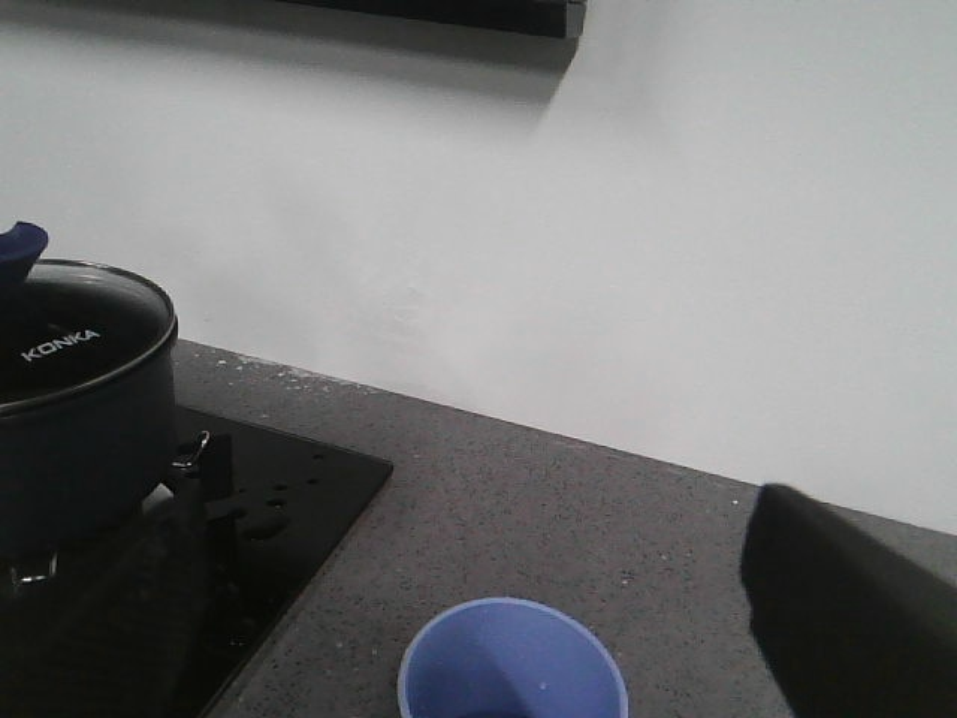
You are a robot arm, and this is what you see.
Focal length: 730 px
> How far is the pot @ (87, 329) laterally from where the fingertips are in cm? Return JSON. Count right as positive.
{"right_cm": -19.3}
> To aim at the pale blue cup, where should the TCP go, across and up or down in cm? Return JSON. Count right and down as positive.
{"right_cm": 0.5, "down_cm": 15.7}
> Along the gripper's pointing direction, how far is the fingertip plane from the pot @ (87, 329) in cm? Return JSON.
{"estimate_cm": 24.7}
